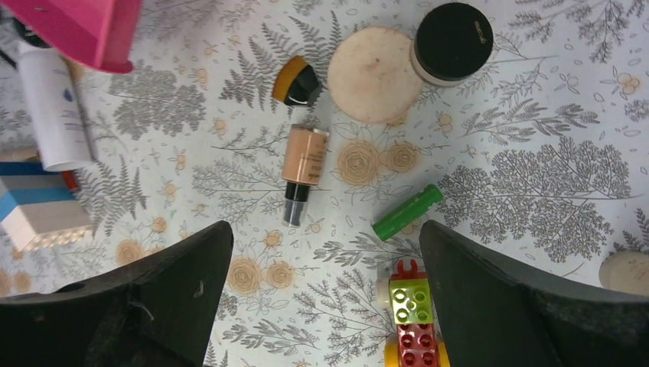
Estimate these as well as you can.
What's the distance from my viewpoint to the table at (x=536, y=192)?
Looks like 28.7 centimeters.
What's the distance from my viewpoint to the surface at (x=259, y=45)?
Looks like 33.9 centimeters.
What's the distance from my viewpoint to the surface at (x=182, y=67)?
Looks like 36.0 centimeters.
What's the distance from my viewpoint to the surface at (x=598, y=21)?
Looks like 27.1 centimeters.
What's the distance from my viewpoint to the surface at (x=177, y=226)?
Looks like 37.1 centimeters.
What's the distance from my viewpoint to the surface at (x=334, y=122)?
Looks like 32.5 centimeters.
